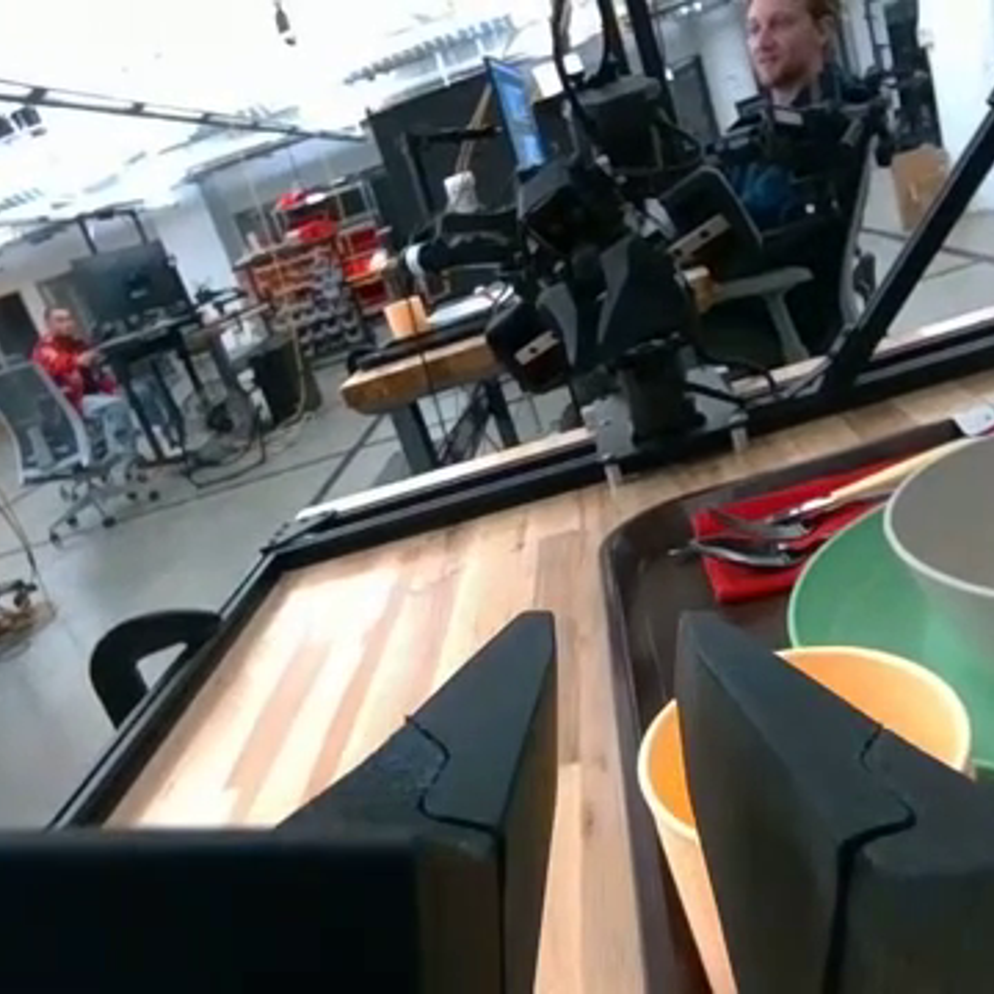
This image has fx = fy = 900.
> For a straight-on approach to the cup at (887, 688), what lateral and vertical repositioning does the gripper need first?
(a) 8.7 cm right and 8.2 cm down (b) 8.7 cm left and 8.2 cm down (c) 8.7 cm right and 8.2 cm up (d) 8.7 cm left and 8.2 cm up
(a)
> Should the hand be moved left or right to match up with the red napkin at (741, 583)?
(a) right (b) left
(a)
> Approach-axis distance from fingertips to the cup at (887, 688), please.
(a) 12.8 cm (b) 19.2 cm
(a)
> After a 60 cm push forward along its pointing axis, is the end effector still shy of the red napkin at (741, 583)?
(a) No (b) Yes
(a)
